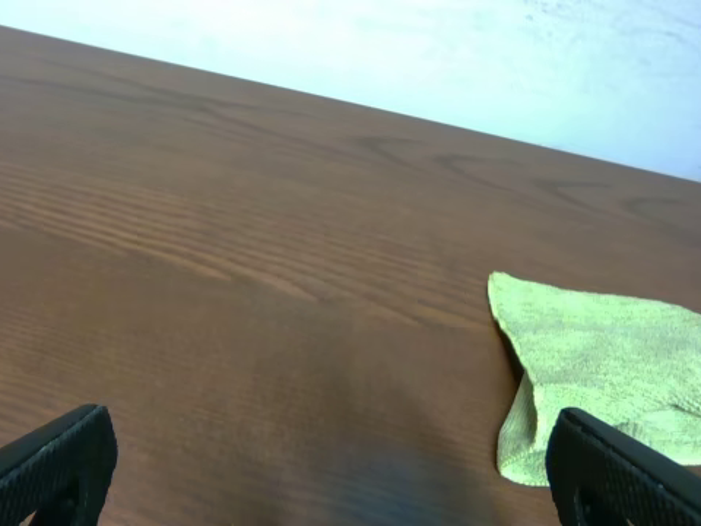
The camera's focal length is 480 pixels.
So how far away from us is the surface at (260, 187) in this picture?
0.423 m
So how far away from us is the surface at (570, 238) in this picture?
0.451 m
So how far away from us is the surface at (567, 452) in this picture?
0.091 m
